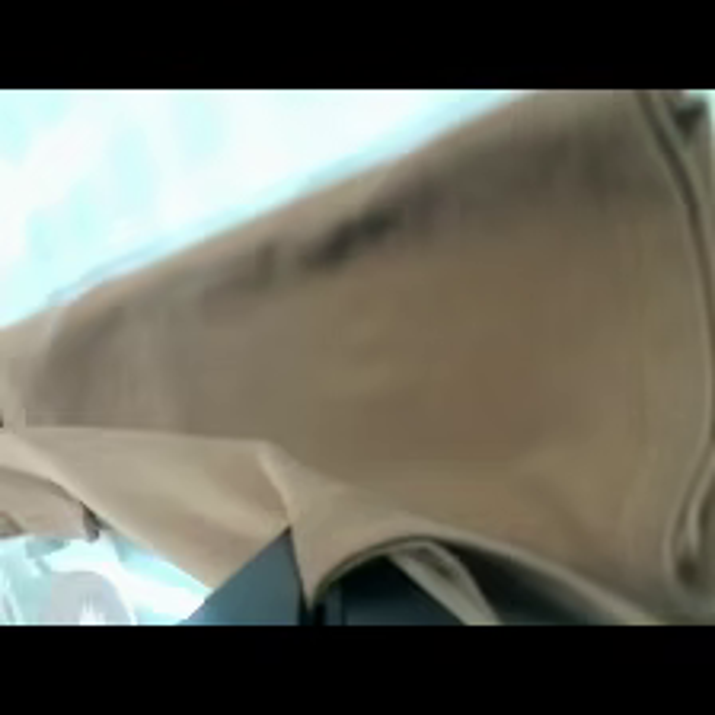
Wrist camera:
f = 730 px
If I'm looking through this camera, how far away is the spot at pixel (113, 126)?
424mm
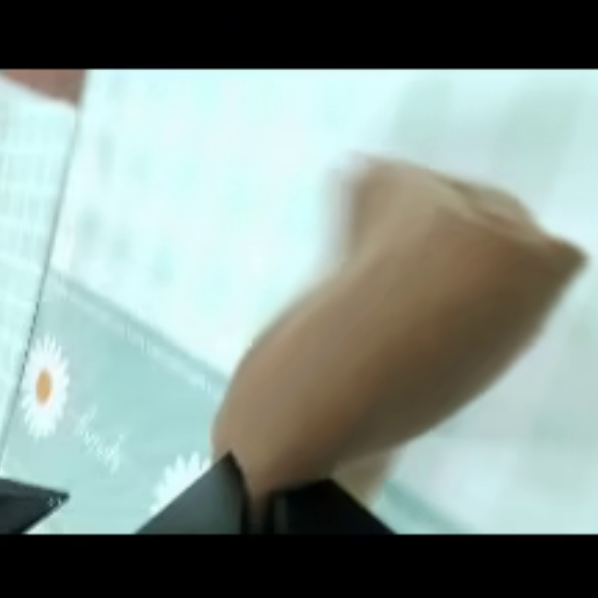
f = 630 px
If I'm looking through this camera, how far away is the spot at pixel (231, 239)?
526mm
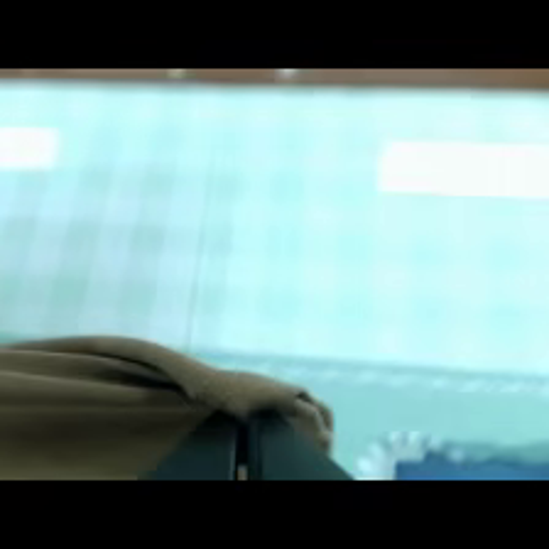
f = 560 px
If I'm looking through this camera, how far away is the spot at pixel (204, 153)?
724mm
